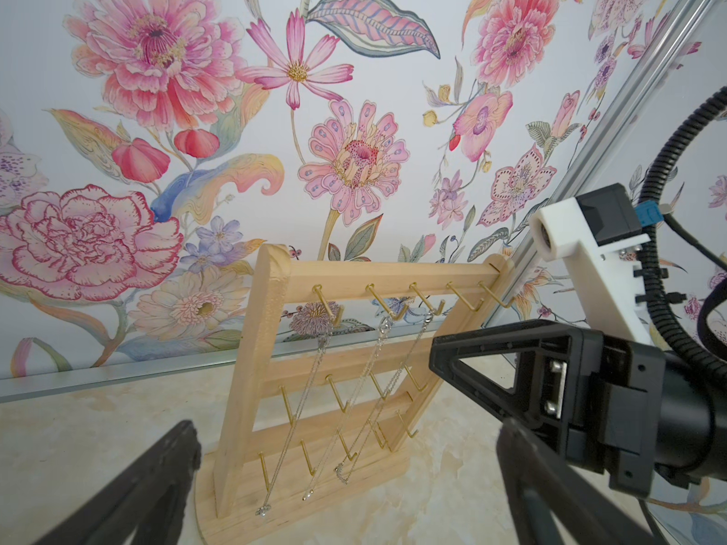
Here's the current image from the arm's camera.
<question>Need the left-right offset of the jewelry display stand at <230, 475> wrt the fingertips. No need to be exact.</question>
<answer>left: 10 cm</answer>
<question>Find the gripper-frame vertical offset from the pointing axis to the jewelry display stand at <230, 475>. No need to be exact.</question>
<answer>down: 17 cm</answer>
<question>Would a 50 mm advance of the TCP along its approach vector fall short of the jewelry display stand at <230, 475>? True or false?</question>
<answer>true</answer>
